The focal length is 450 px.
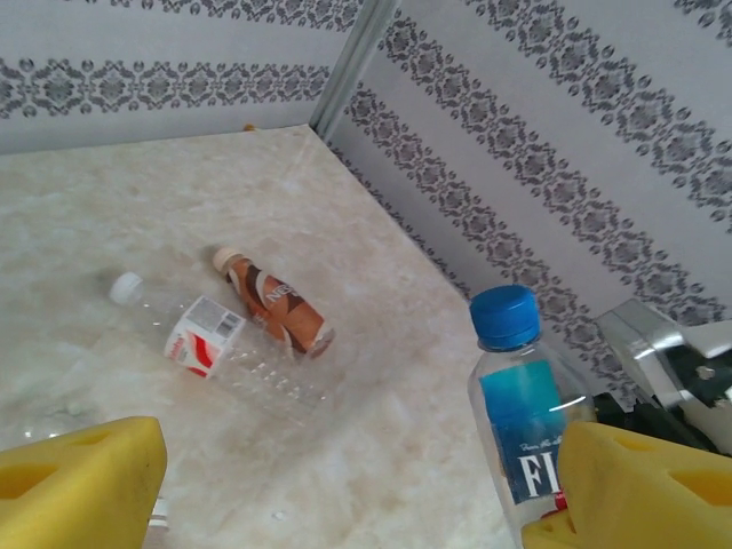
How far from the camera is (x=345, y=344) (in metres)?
0.557

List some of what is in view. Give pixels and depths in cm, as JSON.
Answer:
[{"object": "upright blue-capped bottle", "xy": [520, 424], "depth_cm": 22.1}]

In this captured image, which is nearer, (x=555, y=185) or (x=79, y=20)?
(x=79, y=20)

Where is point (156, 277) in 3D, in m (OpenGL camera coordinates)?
(-0.222, 0.001, -0.491)

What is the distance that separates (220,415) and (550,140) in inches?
22.12

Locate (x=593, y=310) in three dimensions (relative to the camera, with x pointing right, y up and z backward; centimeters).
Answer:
(35.5, -4.9, -67.6)

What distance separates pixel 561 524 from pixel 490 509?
341 millimetres

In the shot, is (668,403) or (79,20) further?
(79,20)

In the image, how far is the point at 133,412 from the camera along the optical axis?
0.397m

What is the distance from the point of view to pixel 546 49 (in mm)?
602

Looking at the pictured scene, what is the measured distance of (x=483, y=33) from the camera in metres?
0.646

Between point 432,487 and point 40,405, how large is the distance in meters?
0.387

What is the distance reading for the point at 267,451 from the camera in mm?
433

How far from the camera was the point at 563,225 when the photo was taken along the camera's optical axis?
0.665 meters

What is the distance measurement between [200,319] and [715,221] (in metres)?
0.609

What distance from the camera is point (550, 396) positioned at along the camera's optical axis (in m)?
0.222

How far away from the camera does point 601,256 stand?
644 mm

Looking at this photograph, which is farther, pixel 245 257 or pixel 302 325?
pixel 245 257
